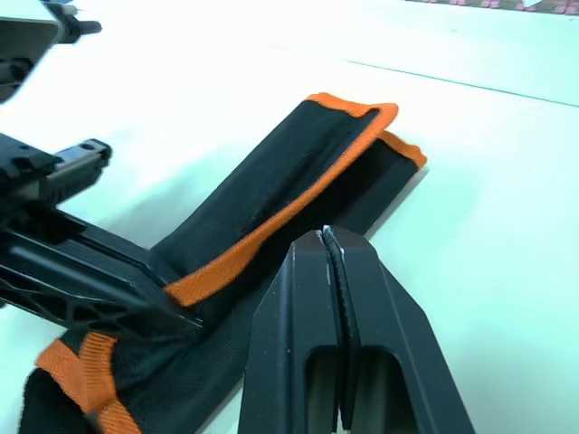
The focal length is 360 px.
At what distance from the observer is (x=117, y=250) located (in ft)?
0.427

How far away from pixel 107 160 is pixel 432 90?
20.7cm

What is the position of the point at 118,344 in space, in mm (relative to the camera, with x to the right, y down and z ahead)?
(-62, 48, 128)

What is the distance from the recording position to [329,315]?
61 millimetres

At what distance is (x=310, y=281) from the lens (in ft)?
0.221

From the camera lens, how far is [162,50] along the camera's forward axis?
1.246ft

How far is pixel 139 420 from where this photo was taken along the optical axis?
0.122 meters

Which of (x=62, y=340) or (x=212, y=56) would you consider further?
(x=212, y=56)

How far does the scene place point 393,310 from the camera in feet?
0.208

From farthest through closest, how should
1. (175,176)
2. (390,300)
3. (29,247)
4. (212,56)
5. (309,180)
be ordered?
(212,56) → (175,176) → (309,180) → (29,247) → (390,300)

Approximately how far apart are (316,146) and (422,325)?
0.427 feet

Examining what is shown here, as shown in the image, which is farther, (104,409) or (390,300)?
(104,409)

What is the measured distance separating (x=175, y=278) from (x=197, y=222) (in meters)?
0.035

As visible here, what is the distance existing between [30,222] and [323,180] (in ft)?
0.384

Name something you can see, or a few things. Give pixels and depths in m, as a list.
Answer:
- fabric [298,172]: 0.175 m

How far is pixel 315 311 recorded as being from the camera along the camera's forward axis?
2.42 inches

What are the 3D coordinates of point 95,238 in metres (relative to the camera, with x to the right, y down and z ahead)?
(-0.073, 0.009, 0.132)

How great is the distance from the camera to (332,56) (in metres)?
0.298
